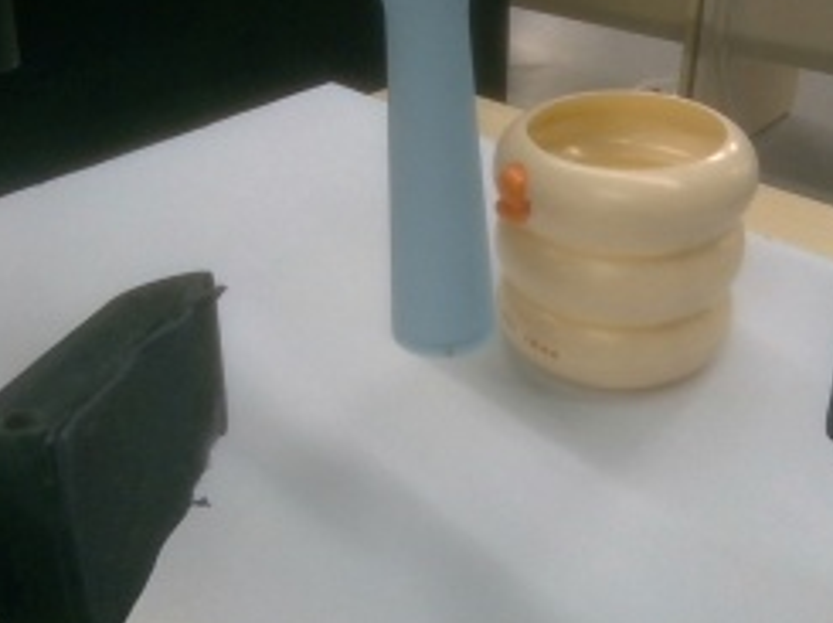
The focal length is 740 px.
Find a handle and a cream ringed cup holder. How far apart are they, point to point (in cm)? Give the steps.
Handle: pixel (440, 141), depth ≈ 18.1 cm
Cream ringed cup holder: pixel (620, 240), depth ≈ 26.1 cm
Gap in the image plane ≈ 6.6 cm
Depth gap = 26.1 − 18.1 = 8.0 cm
Total distance = √(gap in the image plane² + depth gap²) = √(6.6² + 8.0²) = 10.4 cm
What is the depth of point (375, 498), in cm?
26.7
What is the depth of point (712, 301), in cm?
29.2
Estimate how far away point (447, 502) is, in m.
0.27
